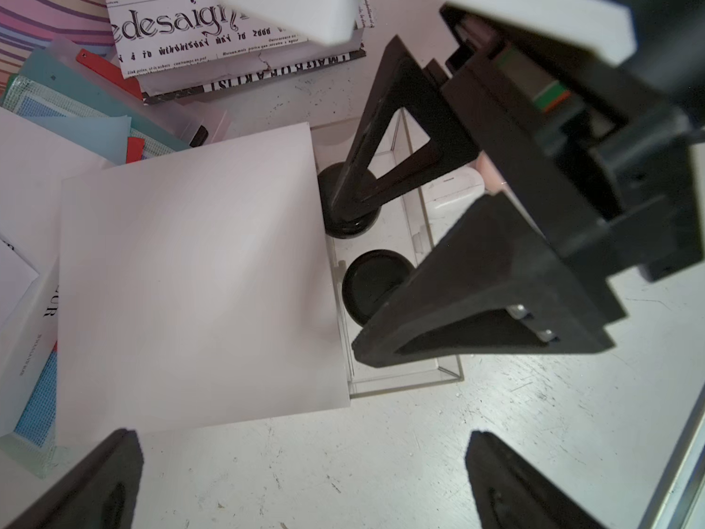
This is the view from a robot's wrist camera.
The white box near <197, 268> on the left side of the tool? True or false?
True
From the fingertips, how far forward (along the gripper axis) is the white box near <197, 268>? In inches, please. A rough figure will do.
Roughly 4 inches
